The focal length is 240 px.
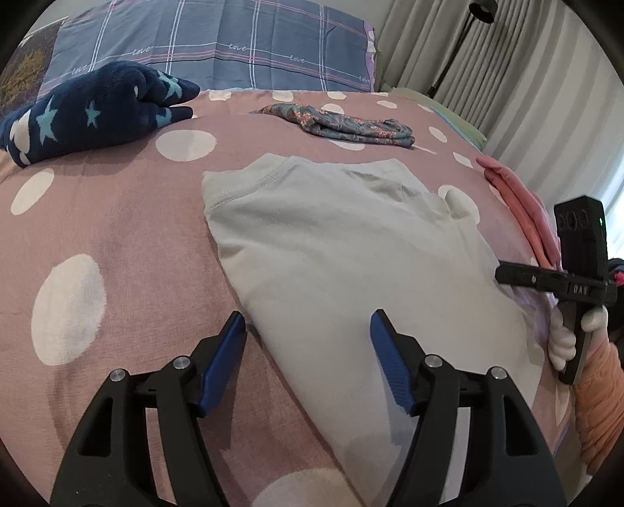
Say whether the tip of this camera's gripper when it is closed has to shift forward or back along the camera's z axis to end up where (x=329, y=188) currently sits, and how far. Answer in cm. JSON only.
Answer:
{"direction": "forward", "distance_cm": 5.4}

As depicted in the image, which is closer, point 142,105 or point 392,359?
point 392,359

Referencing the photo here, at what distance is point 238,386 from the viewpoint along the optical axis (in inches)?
3.63

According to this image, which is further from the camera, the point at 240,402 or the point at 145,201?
the point at 145,201

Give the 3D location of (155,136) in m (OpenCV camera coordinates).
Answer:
(-0.167, -0.129, 0.200)

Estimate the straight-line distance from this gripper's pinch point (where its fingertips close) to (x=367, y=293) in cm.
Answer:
3.7

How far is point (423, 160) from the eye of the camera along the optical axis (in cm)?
33.0

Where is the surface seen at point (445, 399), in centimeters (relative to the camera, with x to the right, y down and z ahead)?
(4.0, 4.2, 5.2)

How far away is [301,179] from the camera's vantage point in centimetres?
18.1

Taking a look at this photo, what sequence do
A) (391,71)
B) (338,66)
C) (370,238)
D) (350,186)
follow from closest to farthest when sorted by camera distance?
(370,238) < (350,186) < (338,66) < (391,71)

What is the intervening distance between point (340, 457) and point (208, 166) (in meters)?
0.224

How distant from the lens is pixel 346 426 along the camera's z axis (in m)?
0.086

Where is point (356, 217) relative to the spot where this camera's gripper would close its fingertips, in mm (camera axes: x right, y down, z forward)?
(35, -62, 44)

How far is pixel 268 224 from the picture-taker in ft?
0.489

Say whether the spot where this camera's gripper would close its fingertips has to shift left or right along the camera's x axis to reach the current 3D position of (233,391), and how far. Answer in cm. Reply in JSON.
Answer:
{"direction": "left", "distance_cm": 3.3}

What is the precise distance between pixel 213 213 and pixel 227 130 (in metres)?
0.156

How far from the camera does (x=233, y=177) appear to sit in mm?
161

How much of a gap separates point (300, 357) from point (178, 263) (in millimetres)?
84

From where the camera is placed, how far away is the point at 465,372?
0.069 meters

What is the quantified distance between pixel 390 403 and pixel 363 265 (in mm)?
85

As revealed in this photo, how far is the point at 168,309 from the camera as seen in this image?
10.4cm

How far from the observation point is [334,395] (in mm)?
97

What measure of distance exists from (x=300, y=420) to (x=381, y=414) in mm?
38

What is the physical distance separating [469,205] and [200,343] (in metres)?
0.341

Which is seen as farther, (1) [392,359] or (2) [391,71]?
(2) [391,71]

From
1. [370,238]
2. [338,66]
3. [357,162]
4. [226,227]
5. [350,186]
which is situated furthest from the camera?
[338,66]

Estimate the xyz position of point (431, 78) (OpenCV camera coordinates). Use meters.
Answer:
(0.662, -0.945, 0.911)
